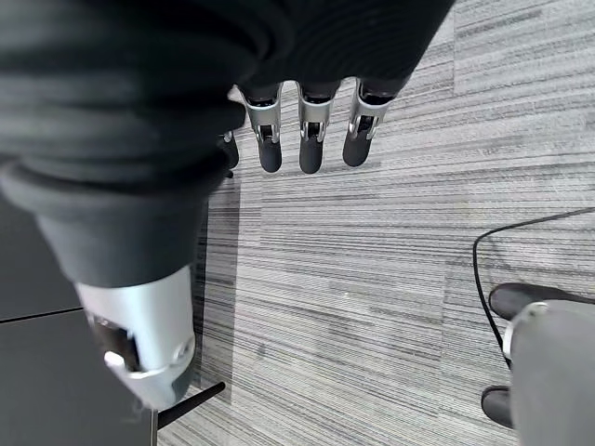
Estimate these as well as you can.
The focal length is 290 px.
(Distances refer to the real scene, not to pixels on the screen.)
(1) how far is it the spot at pixel (537,145) to the spot at pixel (543,27)
Roughly is fine.
Solution: Approx. 7 inches.
(2) The spot at pixel (531,138) is how far from the spot at pixel (584,391)? Roughly is fine.
Solution: Approx. 17 inches.
(3) Guess how far the spot at pixel (531,138) is from the lens. Roughly is fine.
Solution: Approx. 18 inches.
(4) How far is the spot at pixel (37,291) from where the picture was taken? Roughly is fine.
Solution: Approx. 19 inches.
(5) How far back from the lens is the spot at pixel (584,391)? Roughly is fine.
Solution: Approx. 7 inches.
(6) Is the spot at pixel (393,416) less than 40 inches from the camera? Answer yes or no.
Solution: Yes.
(7) Using depth, how far is the spot at pixel (393,416) from the spot at pixel (134,424)? Roughly is fine.
Solution: Approx. 22 inches.
(8) What's the distance from my viewpoint to the spot at pixel (537,145)? Roughly is fine.
Solution: Approx. 18 inches.
